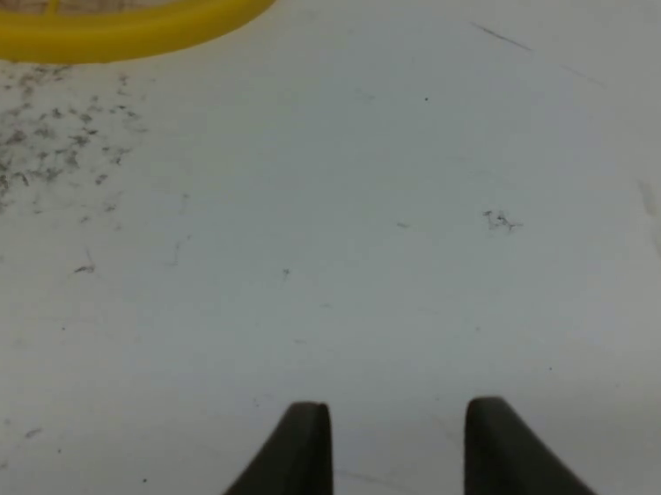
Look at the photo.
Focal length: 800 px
**Question:** Say how far pixel (352, 291) is from pixel (257, 450). In meters, please.
**Answer:** 0.072

**Question:** Camera distance of pixel (180, 235)? In meters, please.
**Answer:** 0.311

**Question:** Give the depth of pixel (208, 207) relative to the camera. In meters, please.
**Answer:** 0.322

**Question:** Estimate the distance from the camera to pixel (373, 315). In meters, please.
**Answer:** 0.281

**Question:** How far away does pixel (257, 450) sit from the point where this was shot? In meters, please.
**Answer:** 0.242

**Question:** Tell me the distance from the camera to pixel (47, 238). In meters, please.
**Answer:** 0.309

**Question:** Checking: how far is pixel (481, 269) from my camera right now? In meters, please.
**Answer:** 0.298

